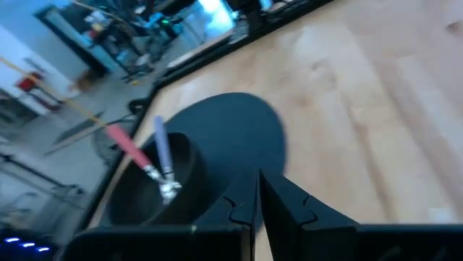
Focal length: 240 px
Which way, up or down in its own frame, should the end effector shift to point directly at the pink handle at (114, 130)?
down
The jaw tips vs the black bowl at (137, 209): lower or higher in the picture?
higher
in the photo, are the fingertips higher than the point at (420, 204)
yes
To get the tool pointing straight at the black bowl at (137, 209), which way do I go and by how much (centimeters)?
14.5 cm to the left / 15.7 cm down
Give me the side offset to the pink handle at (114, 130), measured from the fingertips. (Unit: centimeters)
19.2 cm to the left
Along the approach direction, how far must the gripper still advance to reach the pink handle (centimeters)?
23.8 cm
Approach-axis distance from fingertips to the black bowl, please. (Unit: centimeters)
17.5 cm
